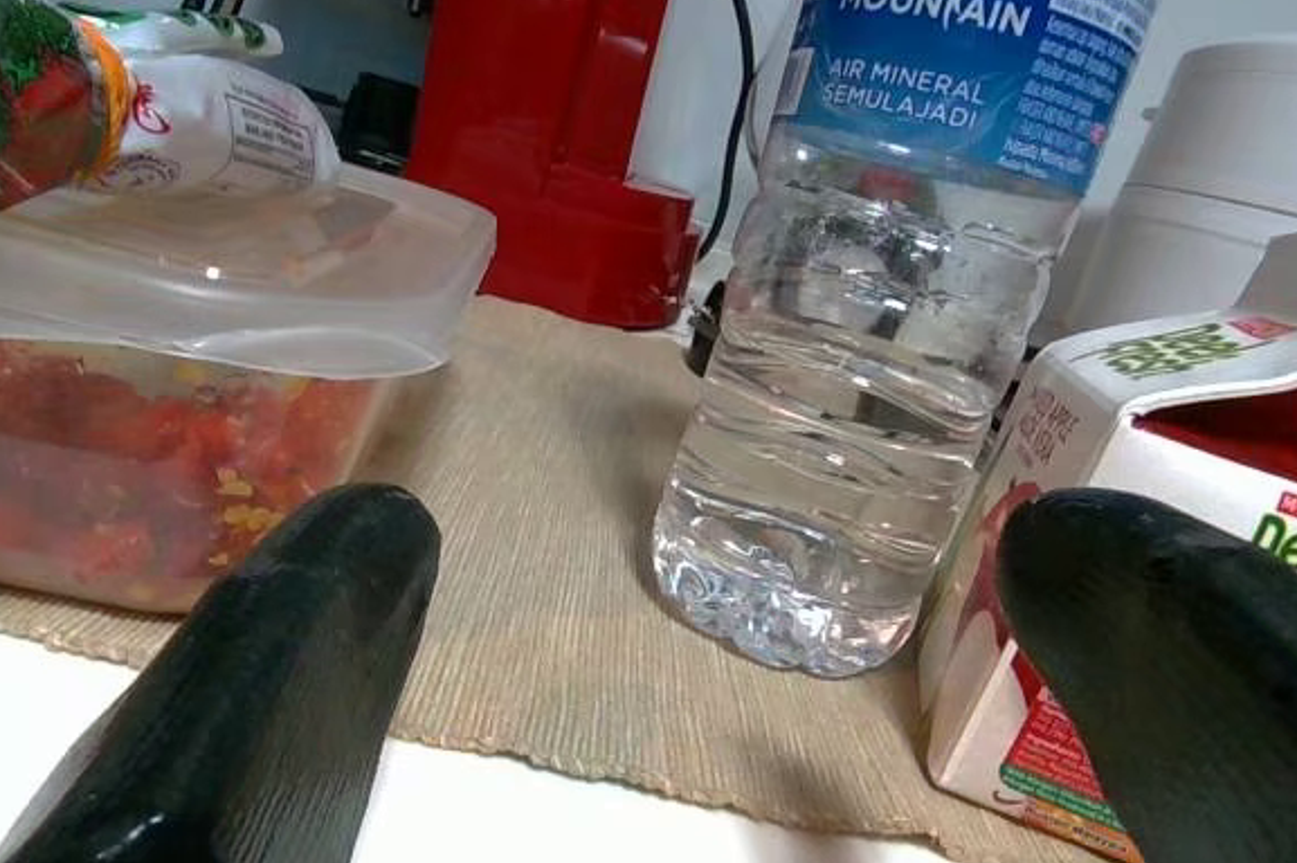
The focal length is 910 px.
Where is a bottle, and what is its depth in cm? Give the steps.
Position in the image: (911, 311)
Endpoints: (742, 222), (1032, 318)
Span in the image = √((1032 - 742)² + (318 - 222)²) = 305 px
Physical span ≈ 5.5 cm
Distance from the camera = focal length · physical span / span in the image = 910 · 5.5 / 305 = 16.4 cm
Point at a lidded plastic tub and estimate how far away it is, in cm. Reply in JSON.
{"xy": [149, 380], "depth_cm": 11.3}
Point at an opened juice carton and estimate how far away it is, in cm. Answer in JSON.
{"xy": [1005, 700], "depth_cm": 14.2}
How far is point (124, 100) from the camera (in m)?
0.126
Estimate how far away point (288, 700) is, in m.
0.063
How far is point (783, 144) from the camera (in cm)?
16.0
